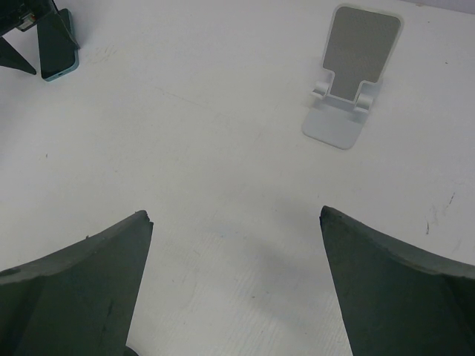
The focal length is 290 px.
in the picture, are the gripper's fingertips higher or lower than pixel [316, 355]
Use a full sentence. The gripper's fingertips are higher in the picture.
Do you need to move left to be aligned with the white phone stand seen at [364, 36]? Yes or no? no
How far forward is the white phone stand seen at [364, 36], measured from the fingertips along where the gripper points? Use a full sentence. The forward offset of the white phone stand seen at [364, 36] from the gripper's fingertips along the gripper's axis is 203 millimetres.
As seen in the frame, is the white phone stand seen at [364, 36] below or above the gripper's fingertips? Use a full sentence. In the frame, the white phone stand seen at [364, 36] is above the gripper's fingertips.
